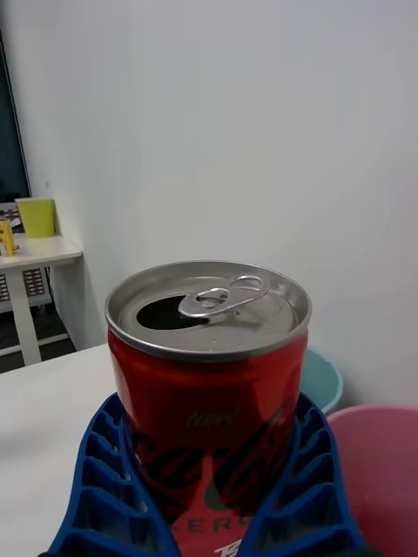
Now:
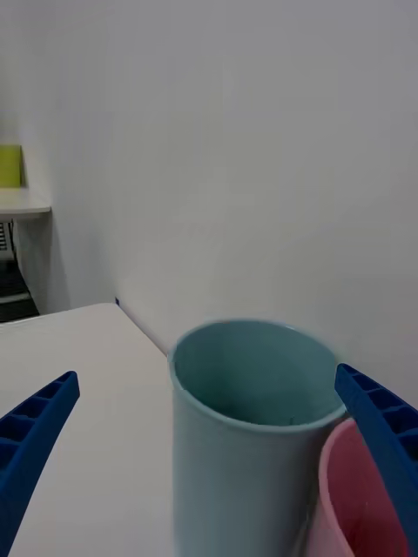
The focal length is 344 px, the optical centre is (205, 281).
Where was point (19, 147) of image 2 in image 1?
[52, 201]
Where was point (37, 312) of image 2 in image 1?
[75, 349]
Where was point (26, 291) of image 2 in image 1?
[64, 331]
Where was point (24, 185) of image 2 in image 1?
[58, 234]
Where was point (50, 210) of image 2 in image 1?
[81, 254]
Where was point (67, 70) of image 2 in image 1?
[89, 133]
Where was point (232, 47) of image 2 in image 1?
[220, 110]
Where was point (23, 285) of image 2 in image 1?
[61, 326]
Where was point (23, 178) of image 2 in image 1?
[56, 228]
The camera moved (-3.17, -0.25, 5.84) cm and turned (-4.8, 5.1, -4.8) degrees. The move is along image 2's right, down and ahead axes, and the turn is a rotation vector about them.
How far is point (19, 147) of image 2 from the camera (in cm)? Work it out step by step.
Same point in image 1: (52, 201)
Lens distortion: small
Without the rotation = (52, 201) rotated by (4.8, -5.1, 4.8) degrees = (18, 151)
Parallax in y = 151 - 147 = 4 px, too small to triangulate
Depth by eye ≈ 185.1 cm
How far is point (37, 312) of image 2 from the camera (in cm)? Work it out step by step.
Same point in image 1: (75, 349)
Lens distortion: small
Without the rotation = (75, 349) rotated by (4.8, -5.1, 4.8) degrees = (36, 309)
Parallax in y = 309 - 312 = -3 px, too small to triangulate
Depth by eye ≈ 243.8 cm
